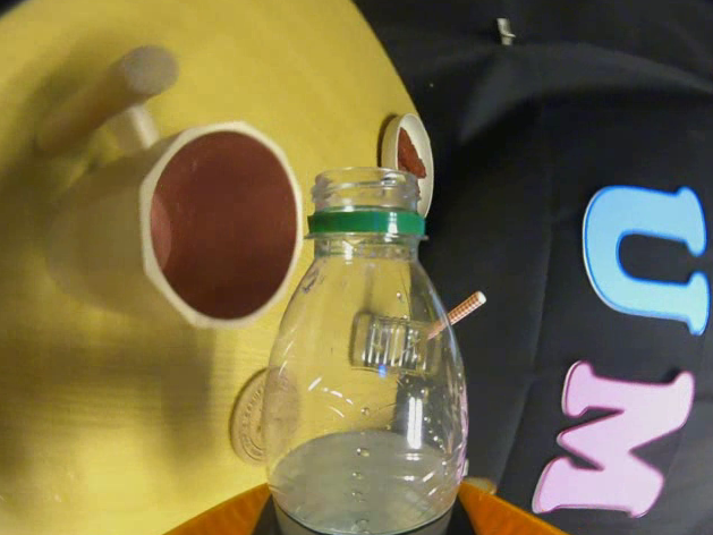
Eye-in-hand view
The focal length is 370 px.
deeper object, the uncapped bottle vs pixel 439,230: pixel 439,230
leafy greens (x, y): not in this picture
